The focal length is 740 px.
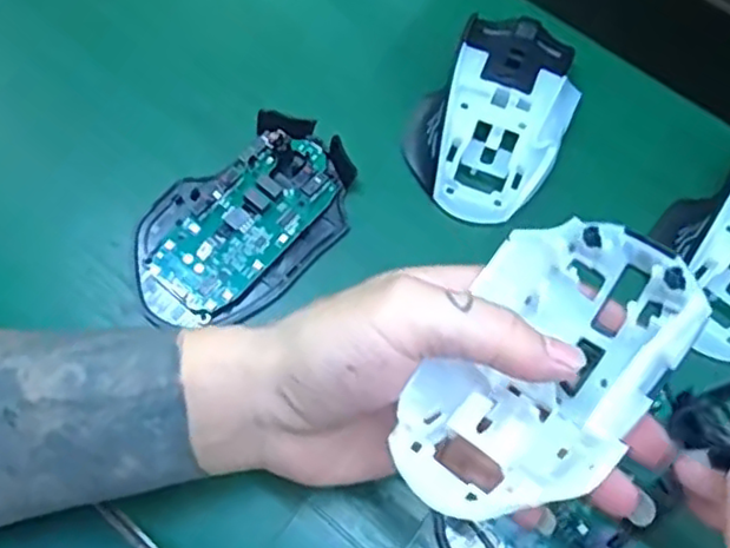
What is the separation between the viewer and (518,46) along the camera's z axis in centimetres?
35.3

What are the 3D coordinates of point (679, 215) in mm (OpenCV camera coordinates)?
(151, -29, 357)

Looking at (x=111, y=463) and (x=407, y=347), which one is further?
(x=111, y=463)

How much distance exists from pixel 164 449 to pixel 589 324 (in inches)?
6.14

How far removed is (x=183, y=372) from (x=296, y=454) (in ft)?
0.158

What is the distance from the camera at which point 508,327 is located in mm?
231

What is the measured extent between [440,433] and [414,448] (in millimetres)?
15

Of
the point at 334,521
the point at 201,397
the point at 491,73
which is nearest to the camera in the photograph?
the point at 201,397

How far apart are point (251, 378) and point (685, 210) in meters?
0.231

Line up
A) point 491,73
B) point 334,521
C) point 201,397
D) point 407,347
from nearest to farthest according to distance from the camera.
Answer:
point 407,347 → point 201,397 → point 334,521 → point 491,73

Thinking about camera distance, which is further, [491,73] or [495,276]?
[491,73]

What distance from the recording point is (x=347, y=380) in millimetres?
230

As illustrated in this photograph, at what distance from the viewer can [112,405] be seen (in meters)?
0.254

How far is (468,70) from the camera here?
0.350 metres

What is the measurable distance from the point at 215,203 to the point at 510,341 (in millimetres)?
173

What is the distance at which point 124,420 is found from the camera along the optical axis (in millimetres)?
255

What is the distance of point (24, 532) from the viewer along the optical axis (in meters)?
0.293

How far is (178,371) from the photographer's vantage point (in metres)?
0.254

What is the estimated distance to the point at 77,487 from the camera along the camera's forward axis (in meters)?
0.266

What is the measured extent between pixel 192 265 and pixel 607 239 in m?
0.181

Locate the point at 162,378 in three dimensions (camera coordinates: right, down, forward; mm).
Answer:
(-69, 36, 254)

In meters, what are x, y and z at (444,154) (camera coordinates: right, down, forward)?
(0.037, -0.057, 0.349)

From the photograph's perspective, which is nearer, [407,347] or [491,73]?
[407,347]
